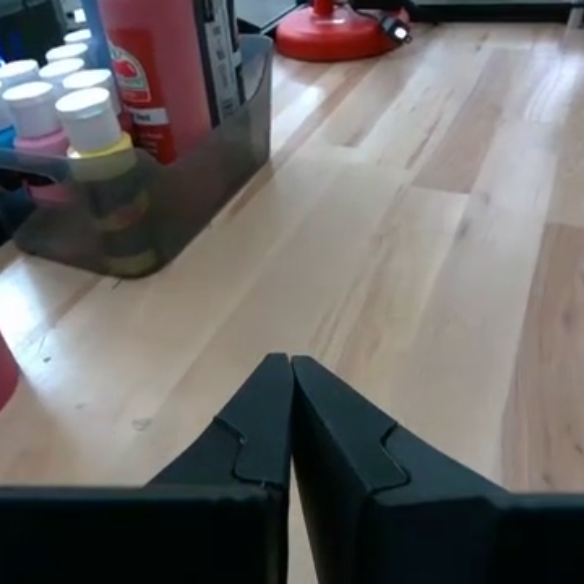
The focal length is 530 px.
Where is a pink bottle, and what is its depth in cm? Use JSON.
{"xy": [30, 98], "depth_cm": 27.2}
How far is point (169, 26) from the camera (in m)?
0.274
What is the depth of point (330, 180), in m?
0.370
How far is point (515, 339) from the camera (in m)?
0.239
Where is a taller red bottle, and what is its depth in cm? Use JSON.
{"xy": [151, 30], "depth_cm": 27.1}
